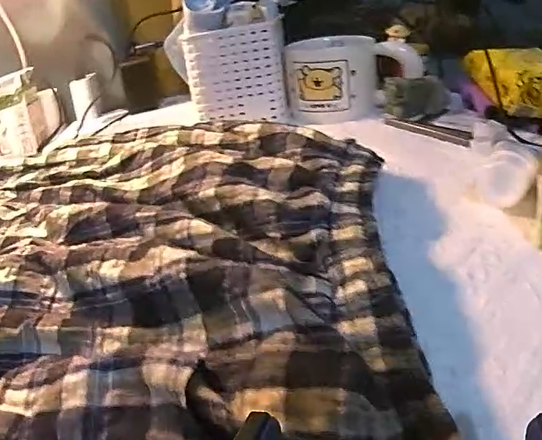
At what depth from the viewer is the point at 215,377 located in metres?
0.174

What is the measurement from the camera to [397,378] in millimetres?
160

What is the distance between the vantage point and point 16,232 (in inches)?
15.21

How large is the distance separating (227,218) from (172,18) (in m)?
0.364

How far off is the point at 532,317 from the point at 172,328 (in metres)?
0.169

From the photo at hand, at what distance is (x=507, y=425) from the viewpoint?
15.4cm

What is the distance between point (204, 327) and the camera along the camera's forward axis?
20.2 centimetres

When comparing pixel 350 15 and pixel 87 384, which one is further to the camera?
pixel 350 15

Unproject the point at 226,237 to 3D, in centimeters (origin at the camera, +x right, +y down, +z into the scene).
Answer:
(-2.3, 0.9, 25.0)

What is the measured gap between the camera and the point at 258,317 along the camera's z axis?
0.184 m

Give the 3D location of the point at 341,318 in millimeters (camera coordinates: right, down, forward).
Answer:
(29, 41, 194)

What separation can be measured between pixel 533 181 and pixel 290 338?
7.90 inches

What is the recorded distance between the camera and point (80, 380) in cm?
19.3

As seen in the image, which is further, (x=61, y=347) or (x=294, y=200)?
(x=294, y=200)

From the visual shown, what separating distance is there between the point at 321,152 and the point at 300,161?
1.6 centimetres

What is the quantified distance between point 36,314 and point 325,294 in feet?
0.542

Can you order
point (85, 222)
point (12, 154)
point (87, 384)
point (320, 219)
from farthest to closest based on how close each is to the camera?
point (12, 154) > point (85, 222) > point (320, 219) > point (87, 384)

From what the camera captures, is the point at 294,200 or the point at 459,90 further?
the point at 459,90

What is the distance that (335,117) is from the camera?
48.1cm

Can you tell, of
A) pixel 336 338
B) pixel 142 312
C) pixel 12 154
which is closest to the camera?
pixel 336 338

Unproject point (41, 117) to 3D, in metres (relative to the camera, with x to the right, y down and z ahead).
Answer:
(-0.312, -0.142, 0.581)

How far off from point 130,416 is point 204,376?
3.6 centimetres

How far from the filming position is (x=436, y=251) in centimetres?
26.1
